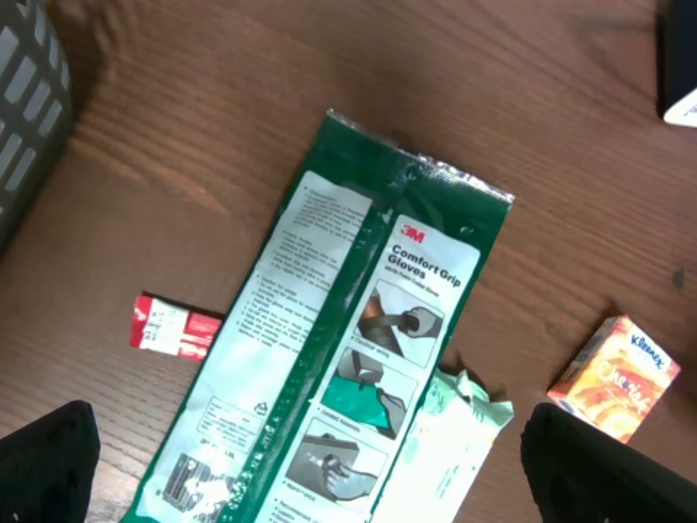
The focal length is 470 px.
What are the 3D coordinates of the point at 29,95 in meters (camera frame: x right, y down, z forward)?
(-0.170, -0.089, 0.235)

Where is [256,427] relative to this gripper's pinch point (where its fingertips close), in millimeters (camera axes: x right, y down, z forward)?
(-47, 67, 187)

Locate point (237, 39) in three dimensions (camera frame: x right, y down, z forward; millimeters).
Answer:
(-81, -161, 336)

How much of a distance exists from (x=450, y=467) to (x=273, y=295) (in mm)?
154

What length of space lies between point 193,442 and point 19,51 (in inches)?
9.02

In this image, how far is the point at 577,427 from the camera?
83 millimetres

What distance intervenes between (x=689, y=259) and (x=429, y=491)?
0.27m

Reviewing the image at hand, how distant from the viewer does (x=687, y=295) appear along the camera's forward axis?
0.38 meters

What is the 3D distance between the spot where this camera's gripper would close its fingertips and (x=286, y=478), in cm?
21.1

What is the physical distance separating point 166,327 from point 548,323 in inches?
10.64

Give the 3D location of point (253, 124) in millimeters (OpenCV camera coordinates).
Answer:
(-68, -97, 330)

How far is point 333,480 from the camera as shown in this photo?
11.11 inches

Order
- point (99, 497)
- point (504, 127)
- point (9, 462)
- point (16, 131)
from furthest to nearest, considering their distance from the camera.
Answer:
point (504, 127)
point (99, 497)
point (16, 131)
point (9, 462)

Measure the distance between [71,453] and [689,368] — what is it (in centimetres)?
42.6

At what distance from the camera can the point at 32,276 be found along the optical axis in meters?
0.29

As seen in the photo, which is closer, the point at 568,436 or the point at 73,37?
the point at 568,436

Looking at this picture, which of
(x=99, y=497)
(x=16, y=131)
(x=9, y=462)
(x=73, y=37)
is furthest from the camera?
(x=73, y=37)

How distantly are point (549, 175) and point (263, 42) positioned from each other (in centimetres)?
23.7

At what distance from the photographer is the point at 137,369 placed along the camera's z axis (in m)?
0.29

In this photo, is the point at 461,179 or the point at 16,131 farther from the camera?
the point at 461,179

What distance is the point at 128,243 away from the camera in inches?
11.92

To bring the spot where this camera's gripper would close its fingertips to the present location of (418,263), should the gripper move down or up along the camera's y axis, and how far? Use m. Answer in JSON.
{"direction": "up", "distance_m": 0.033}

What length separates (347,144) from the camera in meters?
0.33

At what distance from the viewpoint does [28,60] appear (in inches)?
8.65

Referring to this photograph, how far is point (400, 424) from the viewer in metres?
0.29

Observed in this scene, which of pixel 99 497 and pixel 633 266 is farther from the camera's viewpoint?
pixel 633 266

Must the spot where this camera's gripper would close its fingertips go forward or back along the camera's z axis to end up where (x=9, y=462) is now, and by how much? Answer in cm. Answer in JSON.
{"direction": "back", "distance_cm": 2.8}
